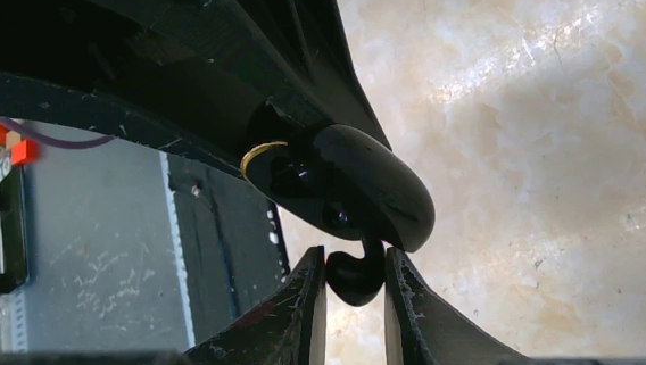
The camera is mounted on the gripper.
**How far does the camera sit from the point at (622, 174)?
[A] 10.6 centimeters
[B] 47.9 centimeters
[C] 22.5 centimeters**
[C] 22.5 centimeters

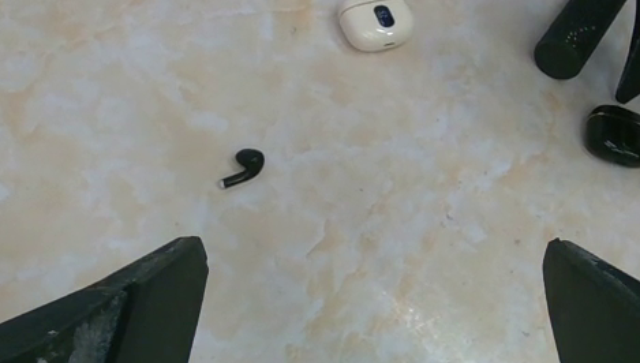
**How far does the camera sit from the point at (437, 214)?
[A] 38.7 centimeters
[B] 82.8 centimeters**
[A] 38.7 centimeters

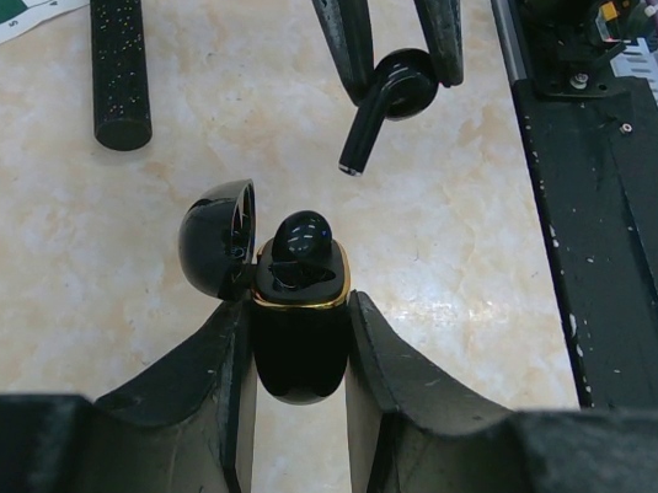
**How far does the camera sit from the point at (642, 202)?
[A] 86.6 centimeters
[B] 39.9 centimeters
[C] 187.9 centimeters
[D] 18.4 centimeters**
[B] 39.9 centimeters

